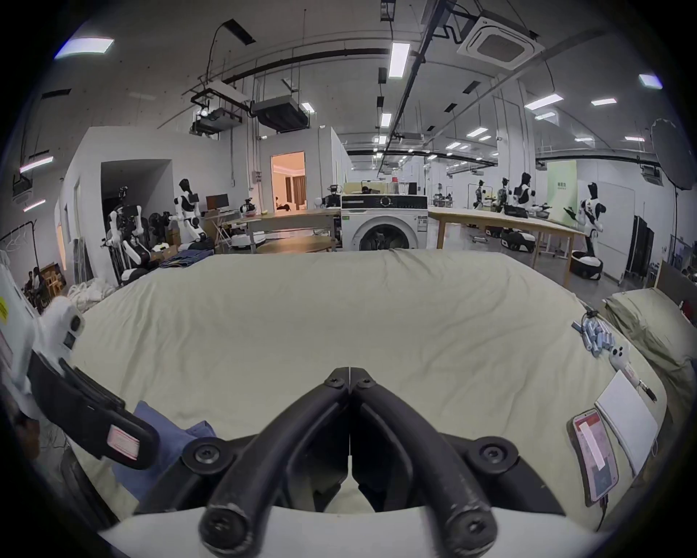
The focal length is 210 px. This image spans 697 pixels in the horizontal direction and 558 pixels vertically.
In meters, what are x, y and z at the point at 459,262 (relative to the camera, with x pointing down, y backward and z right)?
(-0.068, -0.759, 0.450)

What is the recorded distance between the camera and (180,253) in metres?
0.979

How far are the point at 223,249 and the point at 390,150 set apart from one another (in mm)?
6561

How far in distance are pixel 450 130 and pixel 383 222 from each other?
8230mm

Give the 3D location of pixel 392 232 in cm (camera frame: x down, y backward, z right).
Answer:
(-31.9, -136.5, 30.2)

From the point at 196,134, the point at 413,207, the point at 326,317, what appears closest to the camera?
the point at 326,317

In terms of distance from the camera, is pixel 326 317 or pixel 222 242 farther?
pixel 222 242

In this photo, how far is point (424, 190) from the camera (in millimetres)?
6808

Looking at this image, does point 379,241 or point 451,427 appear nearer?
point 451,427

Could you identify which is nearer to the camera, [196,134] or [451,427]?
[451,427]

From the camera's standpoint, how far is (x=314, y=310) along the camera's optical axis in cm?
48.2

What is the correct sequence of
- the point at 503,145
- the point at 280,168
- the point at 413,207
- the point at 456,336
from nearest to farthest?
the point at 456,336
the point at 413,207
the point at 503,145
the point at 280,168

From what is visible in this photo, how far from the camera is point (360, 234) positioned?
4.478 feet

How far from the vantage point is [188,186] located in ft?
8.969

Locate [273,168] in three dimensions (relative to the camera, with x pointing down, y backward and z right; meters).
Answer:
(-3.654, -5.939, -2.466)

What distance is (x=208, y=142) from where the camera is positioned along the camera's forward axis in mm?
4058

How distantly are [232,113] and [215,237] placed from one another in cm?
352.2

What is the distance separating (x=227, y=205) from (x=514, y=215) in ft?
19.847

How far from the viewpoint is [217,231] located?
3.948m

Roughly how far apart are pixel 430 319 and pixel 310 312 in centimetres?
27.2

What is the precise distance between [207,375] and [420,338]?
0.393 metres

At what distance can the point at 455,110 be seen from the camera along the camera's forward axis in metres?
5.774

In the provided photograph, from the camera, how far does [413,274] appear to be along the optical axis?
2.164ft
